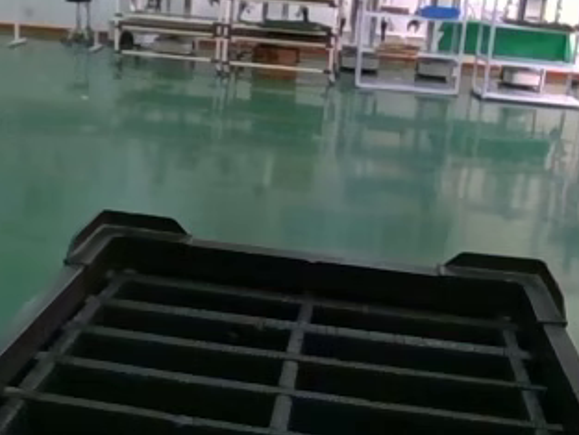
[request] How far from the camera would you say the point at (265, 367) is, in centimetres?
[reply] 44.8 cm
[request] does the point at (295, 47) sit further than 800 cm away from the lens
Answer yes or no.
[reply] No
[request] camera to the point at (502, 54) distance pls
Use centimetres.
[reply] 529.6 cm
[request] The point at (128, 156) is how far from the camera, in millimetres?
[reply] 3672 mm
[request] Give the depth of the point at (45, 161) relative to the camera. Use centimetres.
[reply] 352.6 cm
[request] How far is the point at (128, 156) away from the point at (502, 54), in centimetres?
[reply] 300.6 cm
